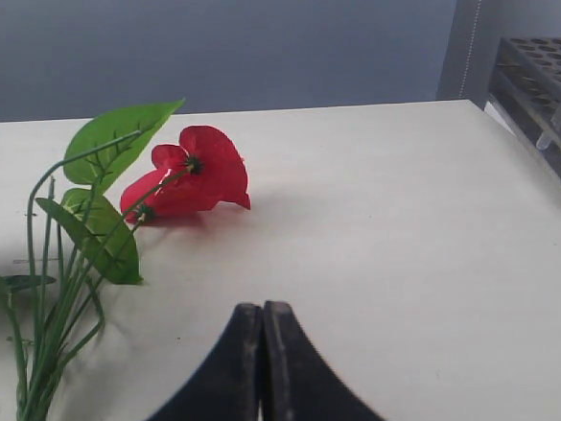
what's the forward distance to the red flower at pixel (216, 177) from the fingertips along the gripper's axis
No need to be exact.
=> 301mm
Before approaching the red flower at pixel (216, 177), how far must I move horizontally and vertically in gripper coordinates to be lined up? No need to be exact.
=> left: 40mm and down: 46mm
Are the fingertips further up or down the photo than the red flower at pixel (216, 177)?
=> down
